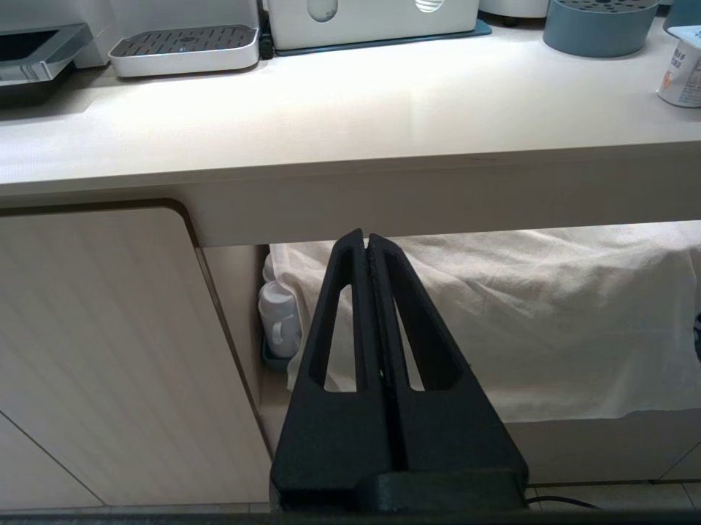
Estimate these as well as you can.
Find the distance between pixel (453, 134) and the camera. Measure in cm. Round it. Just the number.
47
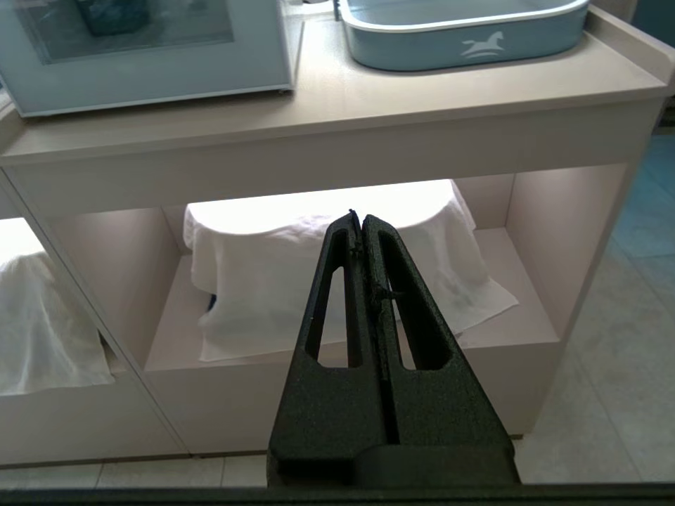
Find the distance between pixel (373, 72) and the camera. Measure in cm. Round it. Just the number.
65
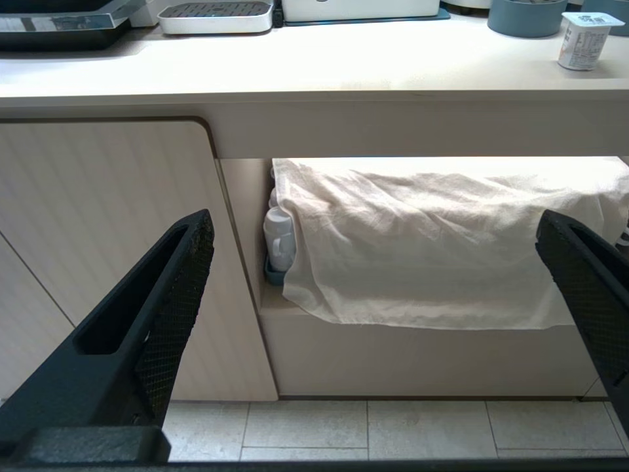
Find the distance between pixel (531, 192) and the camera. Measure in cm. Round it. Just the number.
85
